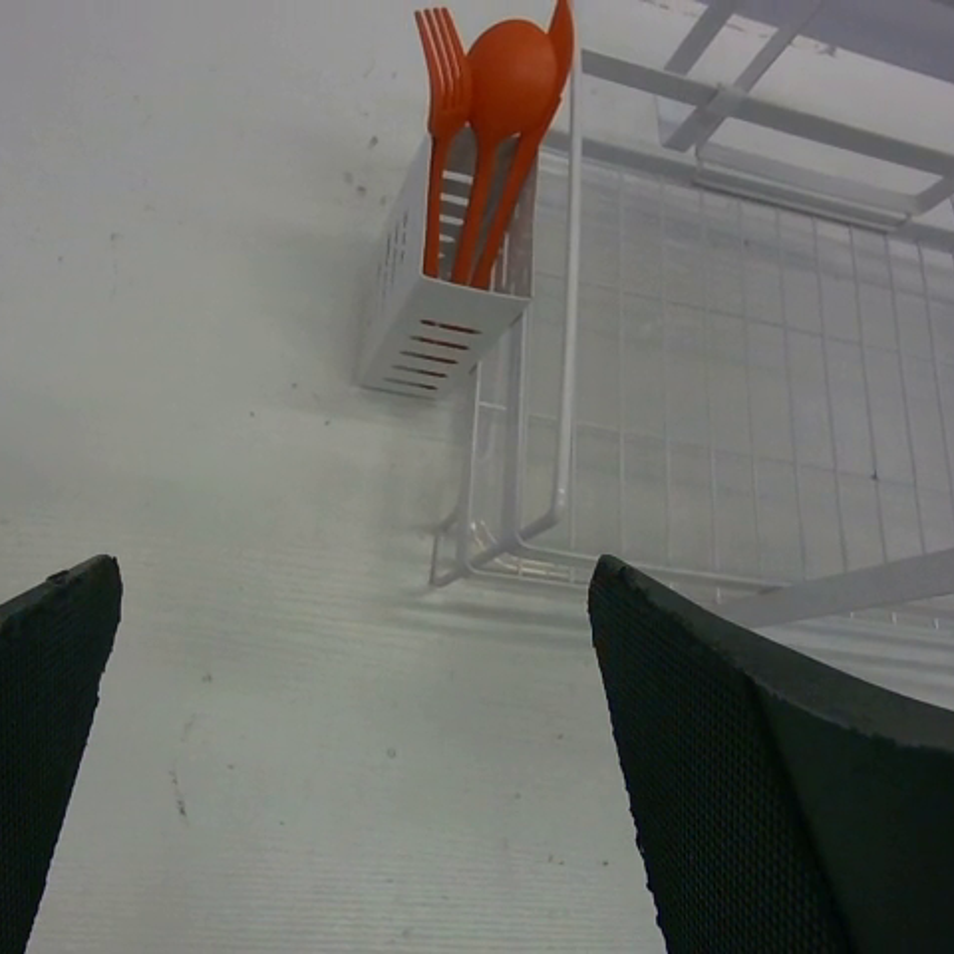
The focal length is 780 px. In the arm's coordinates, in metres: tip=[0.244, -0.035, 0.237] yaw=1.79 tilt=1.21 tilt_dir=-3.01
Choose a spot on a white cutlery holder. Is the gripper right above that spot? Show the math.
White cutlery holder: pixel (436, 299)
Spot straight below the gripper: (254, 705)
Error right in the picture ~ 0.057 m
Error up in the picture ~ 0.154 m
Picture right, in the arm's axes = (cos(yaw), sin(yaw)) = (cos(1.79), sin(1.79)) = (-0.217, 0.976)
Picture up, in the arm's axes = (-sin(yaw), cos(yaw)) = (-0.976, -0.217)
Move = error right * picture right + error up * picture up = 0.057 * (-0.217, 0.976) + 0.154 * (-0.976, -0.217) = (-0.163, 0.022) m
Goal = tip + move = (0.244, -0.035) + (-0.163, 0.022) = (0.081, -0.013) m
Distance to move = sqrt((-0.163)**2 + 0.022**2) = 0.164 m
Lined up (within 0.02 m)? 0.164 >= 0.02, so no
